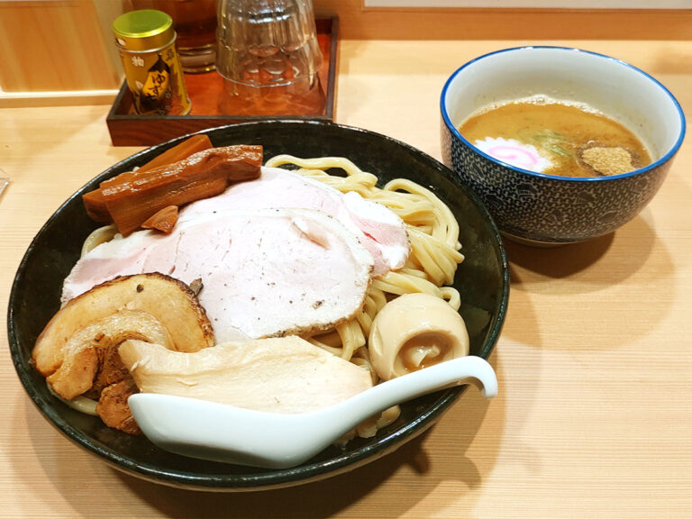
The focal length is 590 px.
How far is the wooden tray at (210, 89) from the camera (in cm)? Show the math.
Opposite edges: (113, 101), (336, 67)
Real size ≈ 18.3 cm
Size in pixels = √((336 − 113)² + (101 − 67)²) = 226 px
Distance from the camera = focal length × real size / size in pixels = 590 × 18.3 / 226 = 47.8 cm
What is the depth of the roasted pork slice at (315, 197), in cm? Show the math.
Opposite edges: (194, 203), (404, 264)
Real size ≈ 13.1 cm
Size in pixels = √((404 − 194)² + (264 − 203)²) = 219 px
Distance from the camera = focal length × real size / size in pixels = 590 × 13.1 / 219 = 35.3 cm
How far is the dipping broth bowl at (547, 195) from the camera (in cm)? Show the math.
Opposite edges: (440, 134), (686, 134)
Real size ≈ 14.9 cm
Size in pixels = 686 − 440 = 246 px
Distance from the camera = focal length × real size / size in pixels = 590 × 14.9 / 246 = 35.7 cm
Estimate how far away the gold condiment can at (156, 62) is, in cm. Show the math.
Opposite edges: (140, 10), (162, 114)
Real size ≈ 8.4 cm
Size in pixels = √((162 − 140)² + (114 − 10)²) = 106 px
Distance from the camera = focal length × real size / size in pixels = 590 × 8.4 / 106 = 46.8 cm
